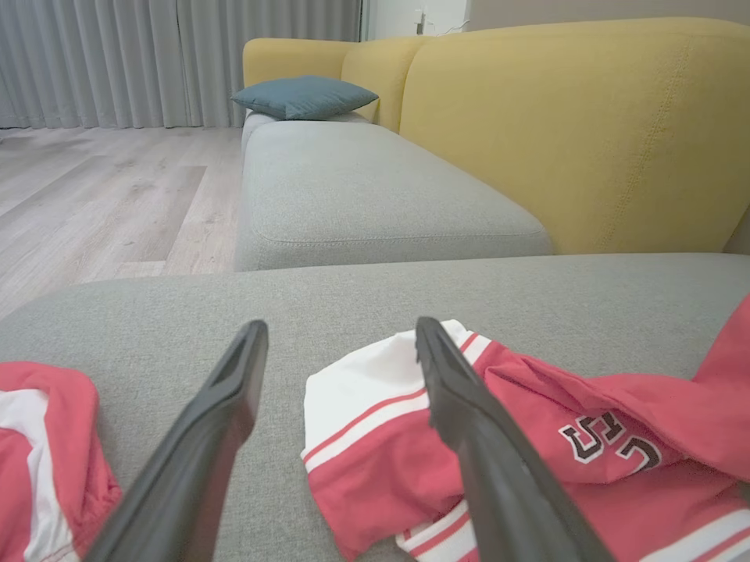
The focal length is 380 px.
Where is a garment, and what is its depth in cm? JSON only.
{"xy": [663, 438], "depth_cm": 19.5}
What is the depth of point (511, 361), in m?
0.259
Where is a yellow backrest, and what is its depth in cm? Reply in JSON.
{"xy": [615, 119], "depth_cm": 59.7}
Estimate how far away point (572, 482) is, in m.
0.199
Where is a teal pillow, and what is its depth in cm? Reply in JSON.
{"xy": [309, 98], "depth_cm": 153.4}
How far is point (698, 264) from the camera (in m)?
0.494
